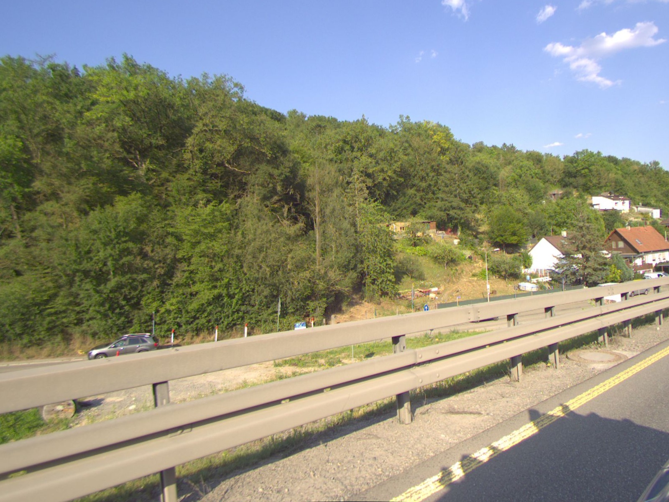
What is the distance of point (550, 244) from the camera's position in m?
68.5

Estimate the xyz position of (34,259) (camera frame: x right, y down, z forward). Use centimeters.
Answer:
(-2382, 66, 3434)

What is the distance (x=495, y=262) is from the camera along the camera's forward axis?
210 ft

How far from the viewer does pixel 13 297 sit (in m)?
32.7

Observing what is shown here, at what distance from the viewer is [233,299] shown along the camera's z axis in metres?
37.5

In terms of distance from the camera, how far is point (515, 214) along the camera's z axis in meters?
74.4

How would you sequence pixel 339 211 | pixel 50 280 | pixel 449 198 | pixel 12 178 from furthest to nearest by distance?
pixel 449 198, pixel 339 211, pixel 12 178, pixel 50 280

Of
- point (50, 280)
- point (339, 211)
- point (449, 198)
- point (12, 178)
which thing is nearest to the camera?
point (50, 280)

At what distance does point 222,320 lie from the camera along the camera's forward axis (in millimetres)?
37828

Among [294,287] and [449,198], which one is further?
[449,198]

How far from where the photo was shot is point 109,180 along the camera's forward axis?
49.4m

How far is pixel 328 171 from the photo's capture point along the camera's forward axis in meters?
55.2

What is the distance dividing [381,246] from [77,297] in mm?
30059

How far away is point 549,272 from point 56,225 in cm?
6870

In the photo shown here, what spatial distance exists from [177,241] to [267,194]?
15800mm

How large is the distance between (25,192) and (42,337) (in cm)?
1259

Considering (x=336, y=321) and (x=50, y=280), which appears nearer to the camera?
(x=50, y=280)

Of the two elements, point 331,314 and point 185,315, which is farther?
point 331,314

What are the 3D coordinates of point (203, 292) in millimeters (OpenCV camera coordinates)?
(-10905, 3324, 35511)

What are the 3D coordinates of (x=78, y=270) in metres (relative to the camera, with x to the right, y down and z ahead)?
(-19.08, 1.36, 32.11)

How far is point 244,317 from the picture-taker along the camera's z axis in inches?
1527

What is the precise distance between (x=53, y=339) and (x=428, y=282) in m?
43.0

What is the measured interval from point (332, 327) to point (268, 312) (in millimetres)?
6751
